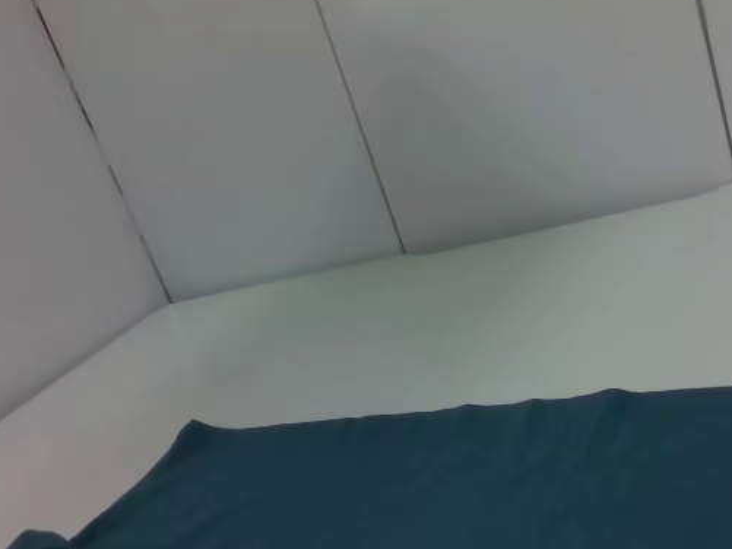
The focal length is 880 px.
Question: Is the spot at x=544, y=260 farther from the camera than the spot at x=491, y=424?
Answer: Yep.

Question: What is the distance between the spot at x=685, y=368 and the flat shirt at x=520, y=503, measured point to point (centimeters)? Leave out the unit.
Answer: 15.8

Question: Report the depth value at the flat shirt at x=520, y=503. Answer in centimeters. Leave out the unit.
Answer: 49.6

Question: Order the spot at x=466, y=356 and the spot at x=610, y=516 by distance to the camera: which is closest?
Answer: spot at x=610, y=516

